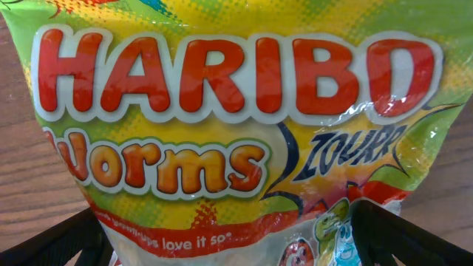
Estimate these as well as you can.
wrist-cam vertical offset from the gripper axis to the Haribo bag at (239, 114) = up: 0.052 m
